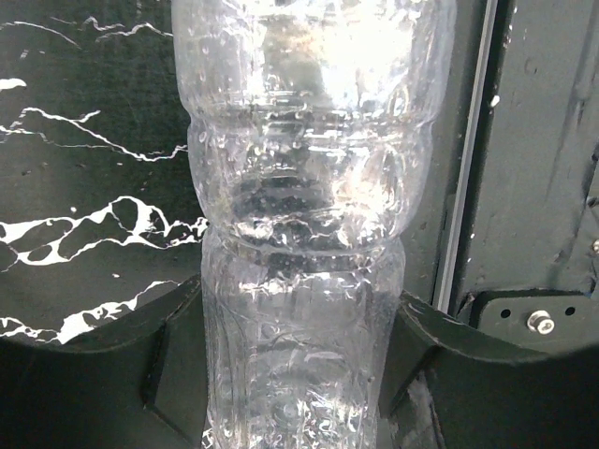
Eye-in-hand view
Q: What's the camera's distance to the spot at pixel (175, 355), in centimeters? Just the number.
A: 8.4
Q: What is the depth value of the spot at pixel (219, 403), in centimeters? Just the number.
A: 10.8
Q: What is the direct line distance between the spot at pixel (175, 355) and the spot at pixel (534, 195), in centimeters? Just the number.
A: 19.6
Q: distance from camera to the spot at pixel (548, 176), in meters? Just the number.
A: 0.192
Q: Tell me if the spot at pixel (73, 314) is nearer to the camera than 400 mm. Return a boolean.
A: True
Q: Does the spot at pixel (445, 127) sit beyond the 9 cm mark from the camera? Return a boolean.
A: True
